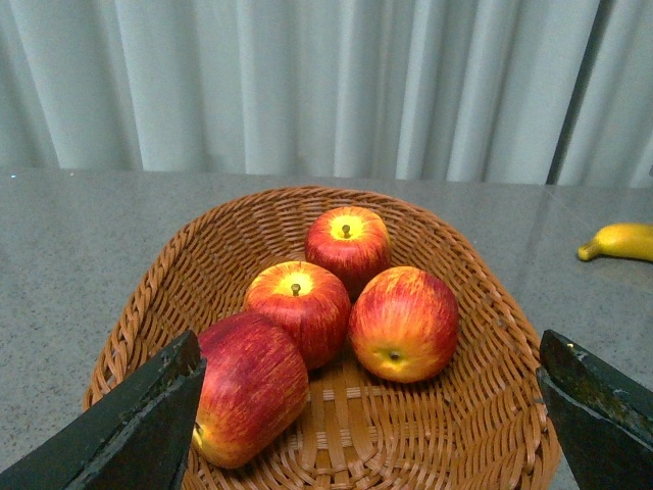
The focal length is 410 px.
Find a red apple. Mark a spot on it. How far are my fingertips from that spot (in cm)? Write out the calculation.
Where the fingertips would meet: at (362, 336), depth ≈ 10.2 cm
Red apple: at (300, 295), depth ≈ 25.0 cm
Forward = object depth - fingertip depth = 25.0 - 10.2 = 14.8 cm
Right of the fingertips ≈ -2.5 cm
Down from the fingertips ≈ 0.6 cm
Distance = √(forward² + right² + down²) = √(14.8² + (-2.5)² + 0.6²) = 15.0 cm
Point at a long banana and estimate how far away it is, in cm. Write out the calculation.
Pixel: (626, 240)
Edges: (615, 224), (615, 256)
Size in pixels = 256 - 224 = 32 px
Physical size ≈ 3.6 cm
Distance from the camera = focal length · physical size / size in pixels = 410 · 3.6 / 32 = 46.1 cm
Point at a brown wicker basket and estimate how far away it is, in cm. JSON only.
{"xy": [470, 428], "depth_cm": 22.5}
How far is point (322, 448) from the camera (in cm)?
22.7
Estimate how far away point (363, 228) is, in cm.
31.5
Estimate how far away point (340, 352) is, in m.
0.286
